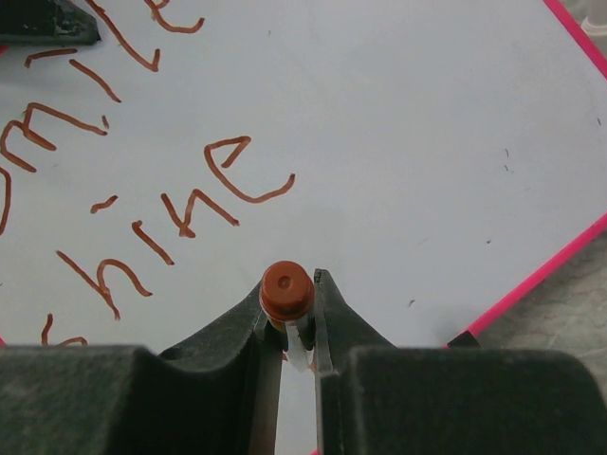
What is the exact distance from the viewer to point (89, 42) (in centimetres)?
22.0

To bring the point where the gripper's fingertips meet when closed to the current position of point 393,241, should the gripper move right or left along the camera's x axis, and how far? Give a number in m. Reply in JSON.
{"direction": "right", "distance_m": 0.049}

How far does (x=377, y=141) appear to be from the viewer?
8.63 inches

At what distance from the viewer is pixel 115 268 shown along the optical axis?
0.22 meters

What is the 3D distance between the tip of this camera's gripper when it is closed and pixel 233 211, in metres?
0.08

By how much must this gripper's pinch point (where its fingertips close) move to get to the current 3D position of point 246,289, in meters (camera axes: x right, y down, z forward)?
(-0.029, 0.015, 0.071)

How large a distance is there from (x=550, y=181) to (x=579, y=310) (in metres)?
0.07

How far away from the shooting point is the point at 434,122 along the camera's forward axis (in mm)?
219

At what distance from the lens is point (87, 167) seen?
8.77 inches

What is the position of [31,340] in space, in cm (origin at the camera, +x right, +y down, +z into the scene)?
(-14.2, 5.9, 21.8)

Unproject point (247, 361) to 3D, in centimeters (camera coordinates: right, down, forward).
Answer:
(-1.0, 2.3, 7.2)

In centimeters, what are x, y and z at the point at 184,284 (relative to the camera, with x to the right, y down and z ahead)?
(-6.3, 3.0, 22.1)

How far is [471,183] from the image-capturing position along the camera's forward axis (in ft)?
0.71

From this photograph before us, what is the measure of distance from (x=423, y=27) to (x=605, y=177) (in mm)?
128

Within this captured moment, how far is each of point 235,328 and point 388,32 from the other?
0.19 m

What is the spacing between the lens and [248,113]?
8.69 inches

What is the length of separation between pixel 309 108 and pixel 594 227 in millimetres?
166

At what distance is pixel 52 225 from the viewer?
222mm

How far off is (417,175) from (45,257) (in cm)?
20.3

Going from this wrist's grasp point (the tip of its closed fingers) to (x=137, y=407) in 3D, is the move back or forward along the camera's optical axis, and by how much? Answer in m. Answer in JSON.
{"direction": "back", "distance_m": 0.113}

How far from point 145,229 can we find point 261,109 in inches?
3.51

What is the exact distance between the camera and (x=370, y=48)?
0.720 ft
